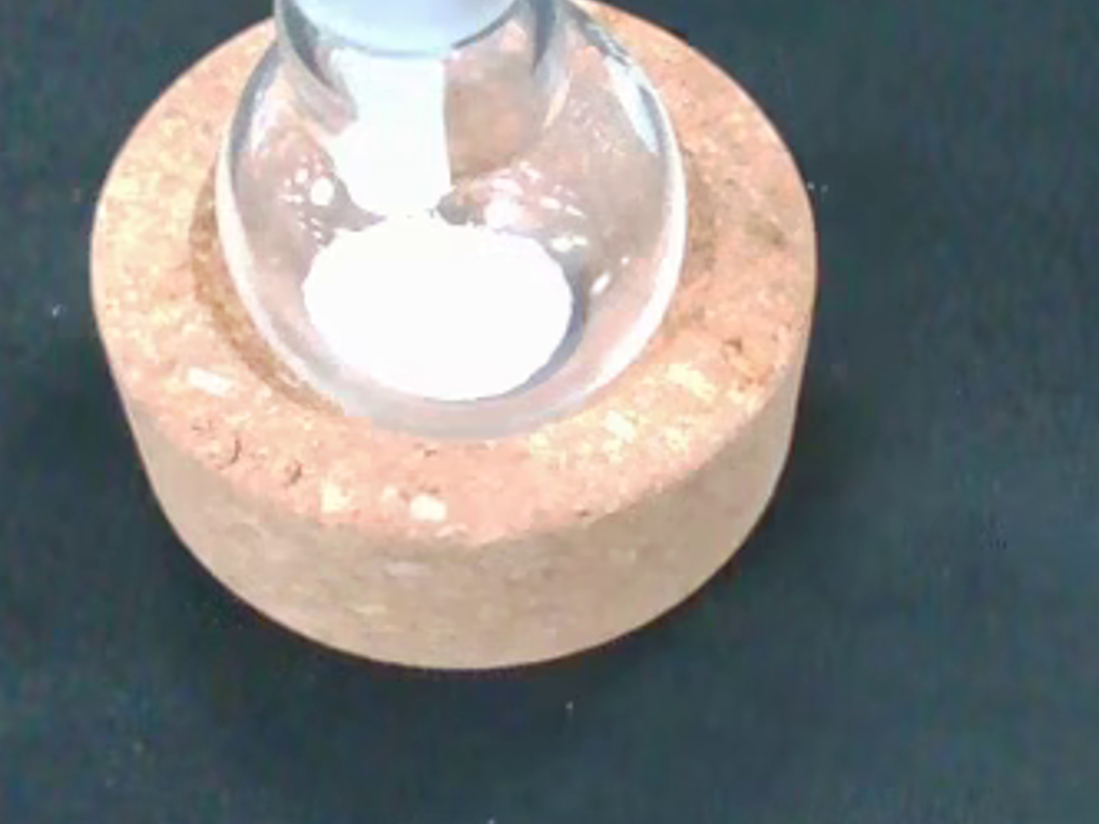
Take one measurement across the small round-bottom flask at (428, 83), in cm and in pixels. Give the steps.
Actual size: about 4.1 cm
Endpoints: (249, 85), (646, 82)
Apparent size = sqrt((646 - 249)^2 + (85 - 82)^2) = 397 px
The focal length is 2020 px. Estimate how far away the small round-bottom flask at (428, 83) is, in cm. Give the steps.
Depth = focal length * actual size / apparent size = 2020 * 4.1 / 397 = 20.9 cm
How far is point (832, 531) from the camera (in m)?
0.24
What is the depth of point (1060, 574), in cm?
24.0
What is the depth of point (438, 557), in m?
0.21
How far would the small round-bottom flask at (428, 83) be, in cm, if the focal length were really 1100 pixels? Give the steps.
Depth = focal length * actual size / apparent size = 1100 * 4.1 / 397 = 11.4 cm
